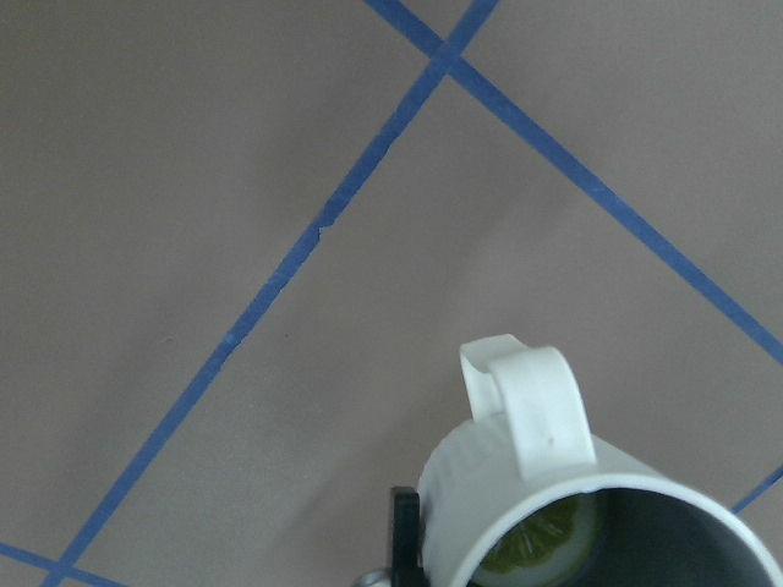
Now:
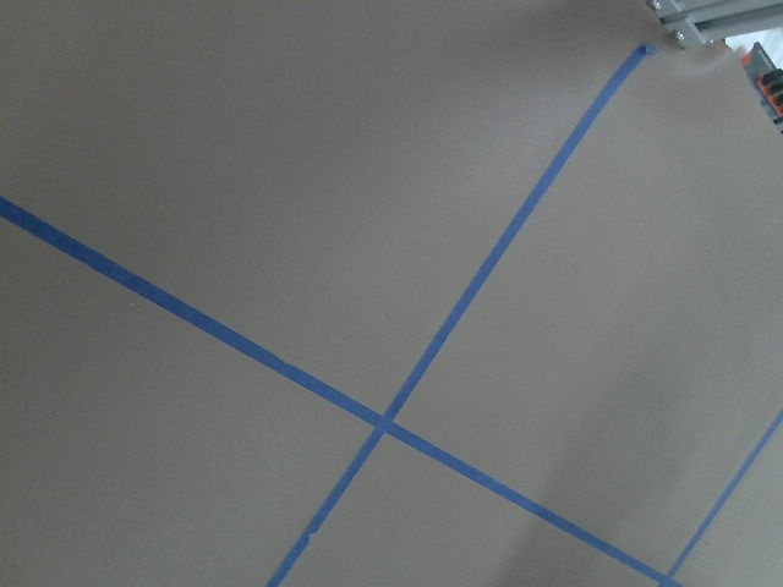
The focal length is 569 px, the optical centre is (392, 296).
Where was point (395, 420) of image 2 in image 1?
[467, 50]
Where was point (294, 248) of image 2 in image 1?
out of view
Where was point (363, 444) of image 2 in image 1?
[411, 87]
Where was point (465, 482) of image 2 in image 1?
[572, 190]
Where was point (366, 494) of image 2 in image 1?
[412, 178]
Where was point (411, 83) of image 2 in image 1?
out of view
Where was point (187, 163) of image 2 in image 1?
out of view
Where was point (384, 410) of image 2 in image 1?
[449, 27]
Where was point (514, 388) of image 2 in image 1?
[679, 29]
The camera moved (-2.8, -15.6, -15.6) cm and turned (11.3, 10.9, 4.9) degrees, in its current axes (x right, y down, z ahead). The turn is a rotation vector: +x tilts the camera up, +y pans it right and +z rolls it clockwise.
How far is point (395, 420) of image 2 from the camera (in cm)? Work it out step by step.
Same point in image 1: (467, 50)
Lens distortion: small
With the camera's turn undone = (467, 50) rotated by (-11.3, -10.9, -4.9) degrees = (342, 174)
Disparity in y = 174 - 420 = -246 px
Pixels from centre = 174 - 296 = -122 px
Depth = (focal length * move down - pixels from centre * move ahead) / disparity = (569 * (-15.6) - (-122) * (-15.6)) / (-246) = (-8876.4 - 1903.2) / (-246) = -10779.6 / (-246) = 43.8 cm
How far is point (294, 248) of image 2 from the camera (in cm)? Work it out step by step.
Same point in image 1: out of view, so can't triangulate
Estimated depth ≈ 38.1 cm
